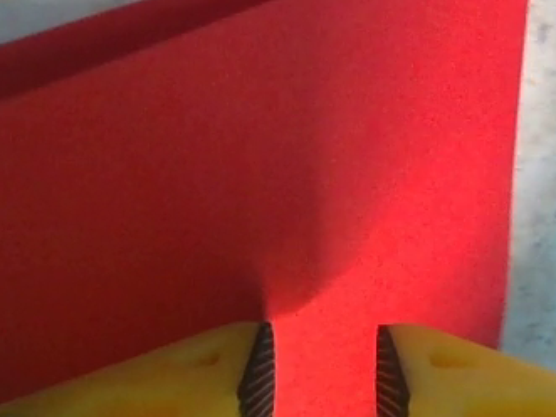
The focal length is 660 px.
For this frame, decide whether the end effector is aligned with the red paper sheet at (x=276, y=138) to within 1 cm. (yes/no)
No.

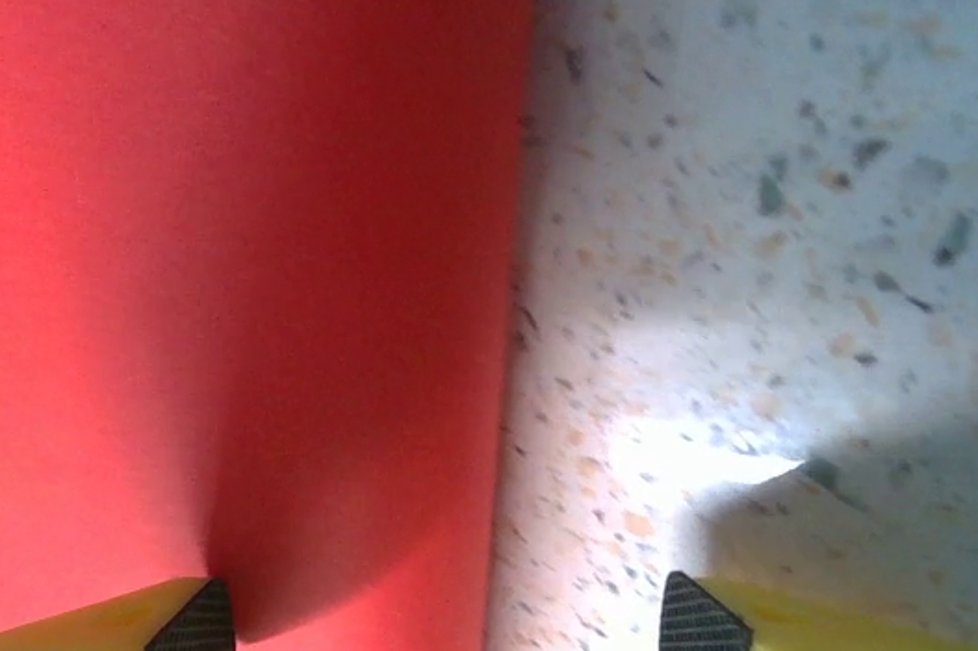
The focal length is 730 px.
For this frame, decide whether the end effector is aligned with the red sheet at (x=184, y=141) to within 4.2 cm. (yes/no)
No.

